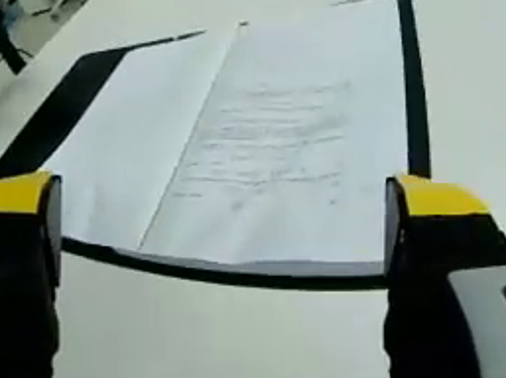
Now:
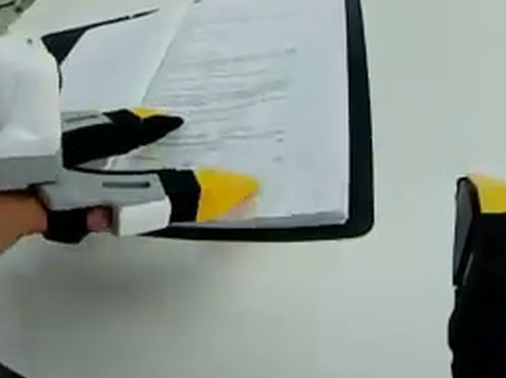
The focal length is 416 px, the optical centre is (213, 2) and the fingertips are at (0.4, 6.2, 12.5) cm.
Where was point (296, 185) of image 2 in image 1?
[355, 232]
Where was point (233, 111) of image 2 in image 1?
[286, 149]
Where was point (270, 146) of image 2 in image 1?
[326, 190]
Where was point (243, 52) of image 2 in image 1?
[295, 84]
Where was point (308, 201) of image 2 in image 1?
[367, 249]
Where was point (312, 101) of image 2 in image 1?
[369, 141]
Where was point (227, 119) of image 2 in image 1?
[280, 158]
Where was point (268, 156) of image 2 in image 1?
[325, 200]
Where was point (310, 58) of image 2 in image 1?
[365, 92]
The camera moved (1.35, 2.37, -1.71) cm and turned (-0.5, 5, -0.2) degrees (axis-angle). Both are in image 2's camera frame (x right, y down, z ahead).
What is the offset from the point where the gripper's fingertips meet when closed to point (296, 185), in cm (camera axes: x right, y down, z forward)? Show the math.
Match in image 1: (355, 232)
Lens distortion: too large to triangulate
Depth: about 23.6 cm
Right of the camera: about 5.1 cm
Down from the camera: about 11.3 cm
Offset = (right, down, depth) - fingertips = (5.1, 11.3, 23.6) - (0.4, 6.2, 12.5) = (4.7, 5.1, 11.1) cm
Would the fingertips close on that exact spot? no
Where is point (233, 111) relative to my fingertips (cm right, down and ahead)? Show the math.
Match in image 1: (286, 149)
Lens distortion: too large to triangulate
Depth: about 32.2 cm
Right of the camera: about 1.6 cm
Down from the camera: about 8.6 cm
Offset = (right, down, depth) - fingertips = (1.6, 8.6, 32.2) - (0.4, 6.2, 12.5) = (1.2, 2.4, 19.7) cm
Would the fingertips close on that exact spot? no
